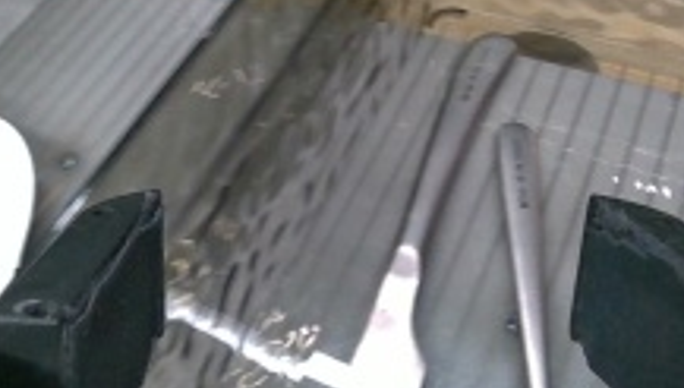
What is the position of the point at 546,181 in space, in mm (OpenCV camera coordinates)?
(70, -4, 240)

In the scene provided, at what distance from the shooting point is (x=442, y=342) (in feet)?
0.688

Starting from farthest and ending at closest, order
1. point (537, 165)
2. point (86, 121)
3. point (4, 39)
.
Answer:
point (4, 39) > point (86, 121) > point (537, 165)

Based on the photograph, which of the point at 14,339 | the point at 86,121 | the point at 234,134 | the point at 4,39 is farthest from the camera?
the point at 4,39

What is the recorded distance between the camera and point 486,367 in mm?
205

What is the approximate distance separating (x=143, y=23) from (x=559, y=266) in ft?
0.668

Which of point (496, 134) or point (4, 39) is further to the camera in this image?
point (4, 39)

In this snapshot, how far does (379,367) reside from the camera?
20.5 centimetres

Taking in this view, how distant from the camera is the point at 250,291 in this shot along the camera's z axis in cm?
20.6

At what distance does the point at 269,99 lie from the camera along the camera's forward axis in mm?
177

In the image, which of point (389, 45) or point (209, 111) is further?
point (389, 45)

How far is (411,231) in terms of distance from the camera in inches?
9.10

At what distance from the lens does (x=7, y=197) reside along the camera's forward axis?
0.771ft

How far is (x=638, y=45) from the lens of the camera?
26.3 centimetres

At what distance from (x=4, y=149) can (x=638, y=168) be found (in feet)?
0.732

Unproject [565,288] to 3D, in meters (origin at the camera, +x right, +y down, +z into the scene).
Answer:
(0.069, 0.029, 0.217)

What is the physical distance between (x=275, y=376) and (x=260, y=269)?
0.033 meters

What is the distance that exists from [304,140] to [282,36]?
0.117 feet

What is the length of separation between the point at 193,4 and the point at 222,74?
129 mm

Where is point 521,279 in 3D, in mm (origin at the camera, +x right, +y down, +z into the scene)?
(55, 26, 217)

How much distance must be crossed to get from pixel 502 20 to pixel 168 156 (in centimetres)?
15.9

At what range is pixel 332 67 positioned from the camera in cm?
21.1
